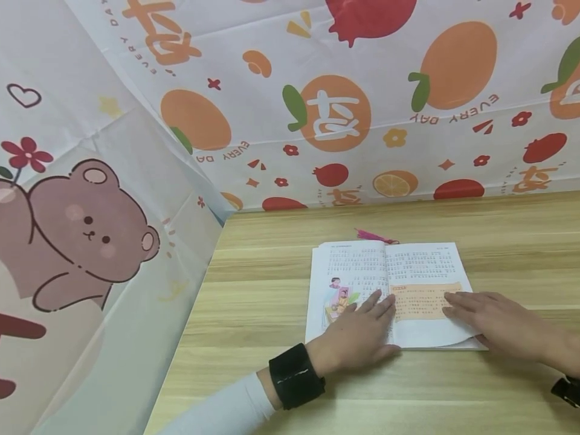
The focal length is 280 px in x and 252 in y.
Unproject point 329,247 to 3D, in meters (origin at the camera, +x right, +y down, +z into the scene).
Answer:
(0.084, 0.069, 0.591)

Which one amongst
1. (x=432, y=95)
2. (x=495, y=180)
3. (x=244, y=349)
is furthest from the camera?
(x=495, y=180)

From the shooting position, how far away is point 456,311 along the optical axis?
408 millimetres

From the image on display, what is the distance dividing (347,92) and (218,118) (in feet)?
0.744

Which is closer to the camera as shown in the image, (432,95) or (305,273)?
(432,95)

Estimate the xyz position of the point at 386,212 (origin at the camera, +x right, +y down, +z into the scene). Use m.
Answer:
(0.234, -0.014, 0.666)

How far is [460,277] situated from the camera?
1.588 feet

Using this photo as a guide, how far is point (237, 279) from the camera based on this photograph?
604mm

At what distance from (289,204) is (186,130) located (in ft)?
0.930

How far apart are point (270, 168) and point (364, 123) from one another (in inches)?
8.56

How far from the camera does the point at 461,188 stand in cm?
60.3

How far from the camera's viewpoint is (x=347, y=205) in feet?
2.309

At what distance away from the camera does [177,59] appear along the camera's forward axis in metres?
0.436

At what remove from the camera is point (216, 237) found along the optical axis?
69.9 centimetres

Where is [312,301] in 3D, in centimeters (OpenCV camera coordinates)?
(4.2, 17.3, 53.0)

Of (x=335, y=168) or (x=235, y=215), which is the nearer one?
(x=335, y=168)

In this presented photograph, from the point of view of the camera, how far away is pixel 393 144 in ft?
1.698

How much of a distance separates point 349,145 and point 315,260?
0.854 feet

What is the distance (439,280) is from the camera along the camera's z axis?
49.2 centimetres

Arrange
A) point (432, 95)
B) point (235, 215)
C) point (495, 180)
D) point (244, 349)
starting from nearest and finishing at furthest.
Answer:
point (432, 95)
point (244, 349)
point (495, 180)
point (235, 215)

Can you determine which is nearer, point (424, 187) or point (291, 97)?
point (291, 97)

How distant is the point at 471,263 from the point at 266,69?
1.722 ft

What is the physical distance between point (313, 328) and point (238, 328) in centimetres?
13.7
